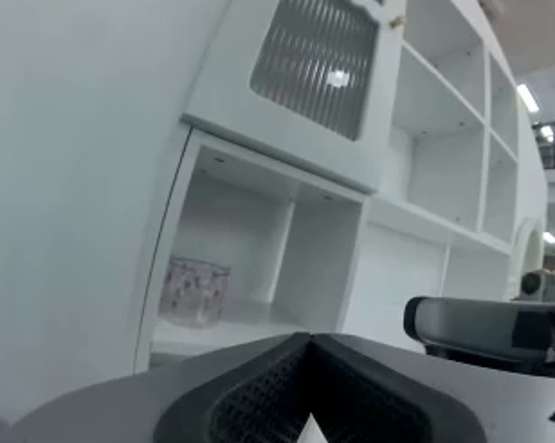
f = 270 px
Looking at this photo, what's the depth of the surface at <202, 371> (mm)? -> 81 millimetres
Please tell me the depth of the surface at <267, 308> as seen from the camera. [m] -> 0.543 metres
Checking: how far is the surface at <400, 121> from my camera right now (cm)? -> 71.8 centimetres
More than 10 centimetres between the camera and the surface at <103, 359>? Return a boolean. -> True
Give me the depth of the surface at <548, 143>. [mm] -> 2849 millimetres
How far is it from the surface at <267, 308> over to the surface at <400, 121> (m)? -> 0.630 metres
